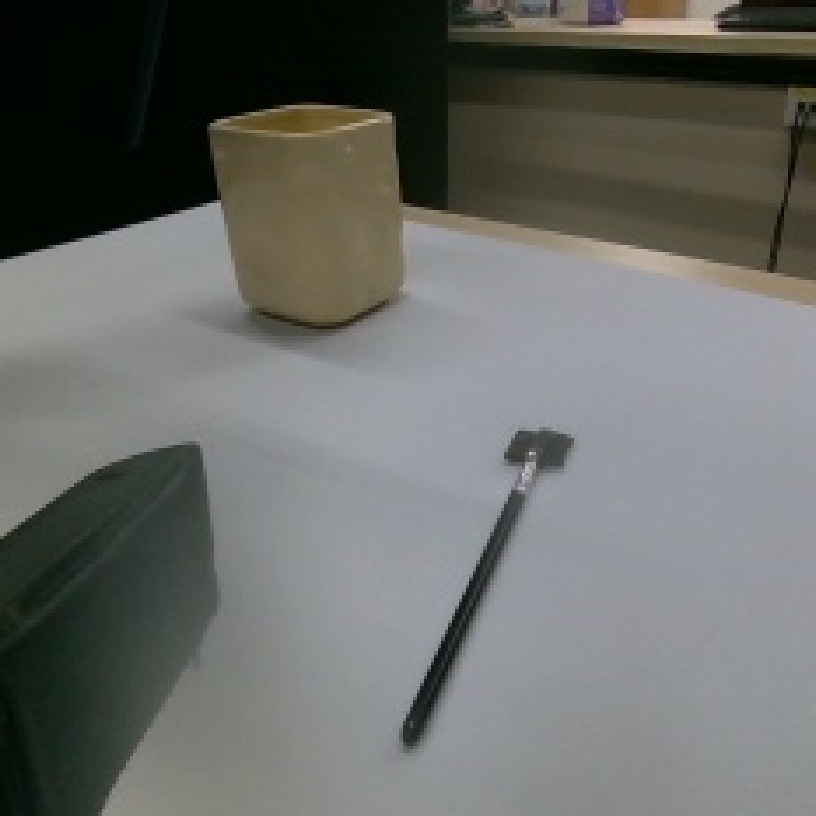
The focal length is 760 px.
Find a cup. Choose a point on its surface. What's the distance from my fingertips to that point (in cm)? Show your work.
Where the fingertips would meet: at (570, 463), depth ≈ 11.2 cm
Cup: at (302, 155), depth ≈ 38.7 cm
Forward = object depth − fingertip depth = 38.7 − 11.2 = 27.5 cm
Right of the fingertips ≈ -11.4 cm
Down from the fingertips ≈ -14.1 cm
Straight-line distance = √(forward² + right² + down²) = √(27.5² + (-11.4)² + (-14.1)²) = 32.9 cm
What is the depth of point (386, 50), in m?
1.34
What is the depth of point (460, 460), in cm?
32.4
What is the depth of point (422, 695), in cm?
21.5
